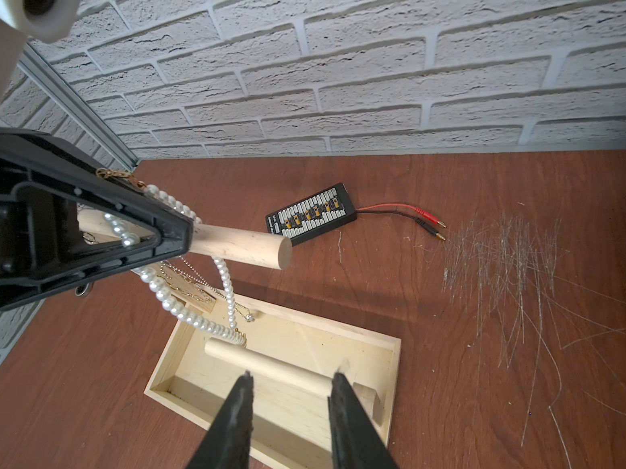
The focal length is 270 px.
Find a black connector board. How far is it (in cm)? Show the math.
Position in the image: (323, 212)
Edges: (302, 199), (318, 235)
Size in pixels = sqrt((318 - 302)**2 + (235 - 199)**2) = 39 px
True size ~ 6.7 cm
Depth = focal length * true size / size in pixels = 270 * 6.7 / 39 = 46.4 cm
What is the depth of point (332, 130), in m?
0.492
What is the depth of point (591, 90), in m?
0.340
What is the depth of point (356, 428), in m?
0.068
